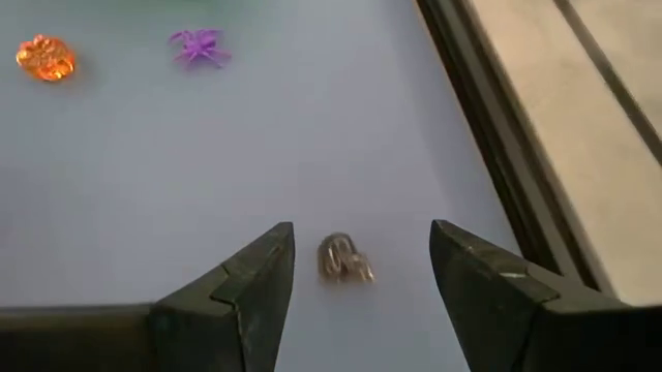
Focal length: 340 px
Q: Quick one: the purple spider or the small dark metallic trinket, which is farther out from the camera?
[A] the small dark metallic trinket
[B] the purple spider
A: B
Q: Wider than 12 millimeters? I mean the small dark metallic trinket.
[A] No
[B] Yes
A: B
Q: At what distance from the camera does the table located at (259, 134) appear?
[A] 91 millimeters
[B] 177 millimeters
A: B
